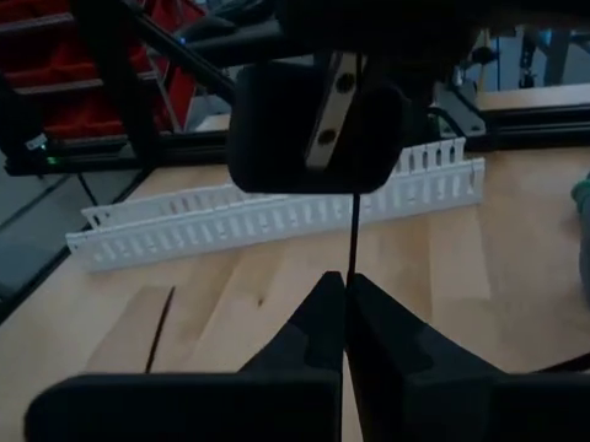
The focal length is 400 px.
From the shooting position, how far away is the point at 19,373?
1.059ft

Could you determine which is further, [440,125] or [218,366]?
[440,125]

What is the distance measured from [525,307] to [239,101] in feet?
0.832

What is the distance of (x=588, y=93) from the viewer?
49.7cm

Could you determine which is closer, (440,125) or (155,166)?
(440,125)

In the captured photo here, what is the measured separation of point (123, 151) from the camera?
0.618m

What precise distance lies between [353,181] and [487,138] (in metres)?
0.353

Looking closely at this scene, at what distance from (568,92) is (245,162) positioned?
560mm

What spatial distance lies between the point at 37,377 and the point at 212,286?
0.492ft

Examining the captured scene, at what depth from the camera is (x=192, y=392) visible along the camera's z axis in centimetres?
3.5

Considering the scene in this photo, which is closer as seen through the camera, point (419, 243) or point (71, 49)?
point (419, 243)

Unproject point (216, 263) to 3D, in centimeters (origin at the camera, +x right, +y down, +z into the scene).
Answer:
(-7.5, 4.1, 38.6)

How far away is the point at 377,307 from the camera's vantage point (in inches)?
3.18

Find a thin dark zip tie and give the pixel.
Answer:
(352, 251)

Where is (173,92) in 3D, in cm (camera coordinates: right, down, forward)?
(-67.3, -71.4, 224.0)

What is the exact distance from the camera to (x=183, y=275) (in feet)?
1.248

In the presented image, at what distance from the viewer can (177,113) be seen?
228.4 centimetres

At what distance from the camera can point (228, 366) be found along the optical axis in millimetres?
289
